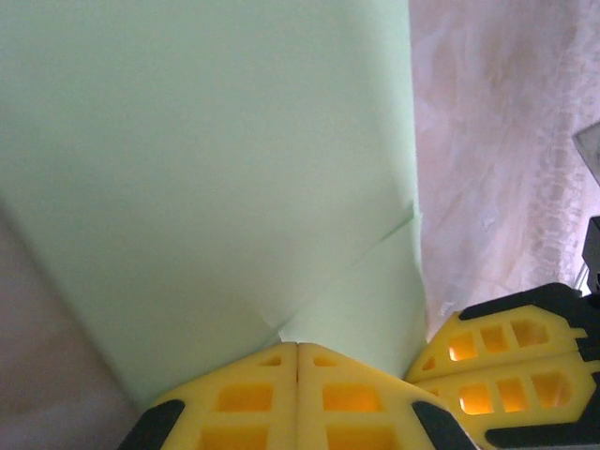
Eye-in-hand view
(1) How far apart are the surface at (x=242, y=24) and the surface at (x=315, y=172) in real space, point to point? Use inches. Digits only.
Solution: 1.4
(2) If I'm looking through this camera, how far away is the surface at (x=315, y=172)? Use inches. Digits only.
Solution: 3.6
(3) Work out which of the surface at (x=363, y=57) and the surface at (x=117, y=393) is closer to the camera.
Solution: surface at (x=117, y=393)
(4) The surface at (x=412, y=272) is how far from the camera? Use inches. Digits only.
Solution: 5.4
